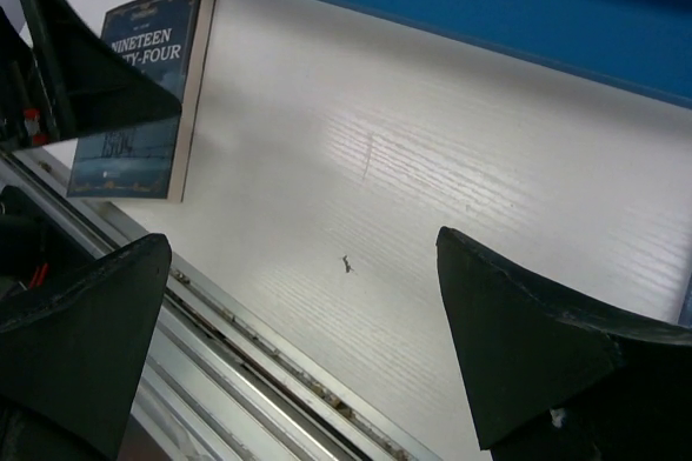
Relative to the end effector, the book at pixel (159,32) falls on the left.
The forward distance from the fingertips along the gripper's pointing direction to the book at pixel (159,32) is 31.8 centimetres.
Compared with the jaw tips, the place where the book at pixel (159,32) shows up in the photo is higher.
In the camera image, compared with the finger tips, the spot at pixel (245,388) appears lower.
